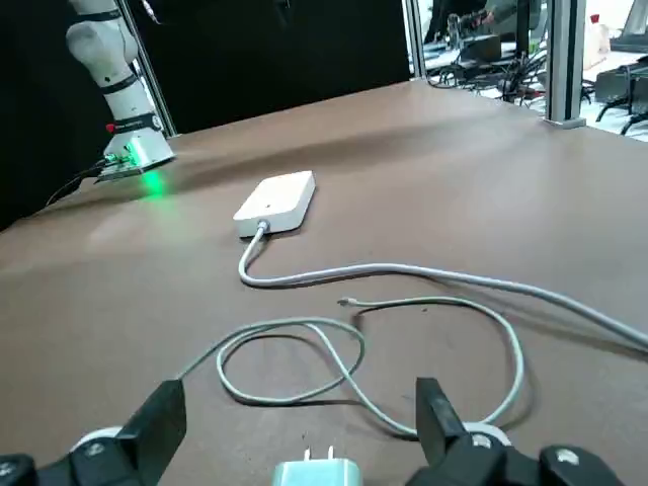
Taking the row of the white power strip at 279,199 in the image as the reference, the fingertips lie below it.
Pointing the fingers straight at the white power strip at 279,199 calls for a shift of 2.2 inches to the left and 2.8 inches up.
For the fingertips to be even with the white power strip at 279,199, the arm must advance 15.6 inches.
